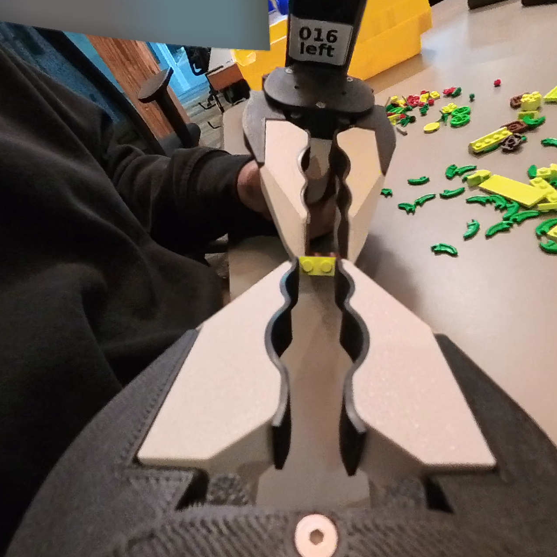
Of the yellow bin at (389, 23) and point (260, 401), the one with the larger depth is the yellow bin at (389, 23).
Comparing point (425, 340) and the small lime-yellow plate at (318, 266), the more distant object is the small lime-yellow plate at (318, 266).
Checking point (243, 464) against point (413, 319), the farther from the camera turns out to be point (413, 319).
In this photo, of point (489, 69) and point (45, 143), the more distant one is point (489, 69).
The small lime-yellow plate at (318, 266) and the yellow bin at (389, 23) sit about 21 in from each other.
